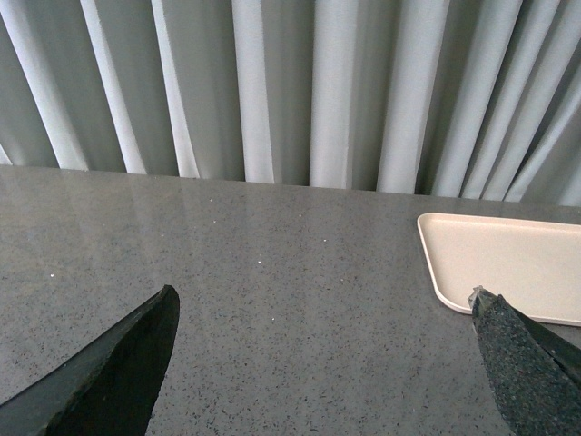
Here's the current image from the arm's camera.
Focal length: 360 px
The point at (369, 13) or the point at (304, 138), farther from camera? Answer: the point at (304, 138)
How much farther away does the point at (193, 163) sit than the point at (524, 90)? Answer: about 154 mm
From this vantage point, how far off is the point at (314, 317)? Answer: about 415 mm
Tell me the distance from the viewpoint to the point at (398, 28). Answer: about 551 mm
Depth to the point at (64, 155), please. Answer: about 758 mm
